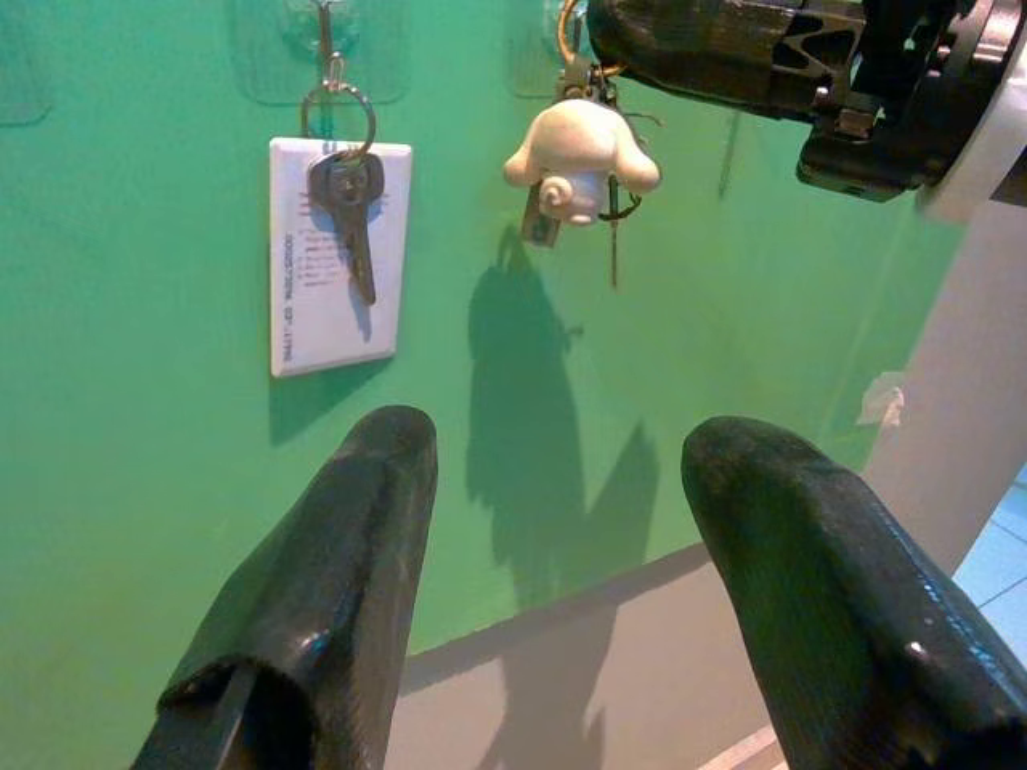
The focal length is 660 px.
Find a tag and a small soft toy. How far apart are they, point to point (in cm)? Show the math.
Tag: pixel (323, 324), depth ≈ 23.6 cm
Small soft toy: pixel (580, 143), depth ≈ 20.0 cm
Difference across the image ≈ 10.3 cm
Depth difference = 23.6 - 20.0 = 3.6 cm
Total distance = √(difference across the image² + depth difference²) = √(10.3² + 3.6²) = 10.9 cm
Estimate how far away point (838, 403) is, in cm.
45.9
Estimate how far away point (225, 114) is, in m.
0.19
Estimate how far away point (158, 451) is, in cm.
23.5
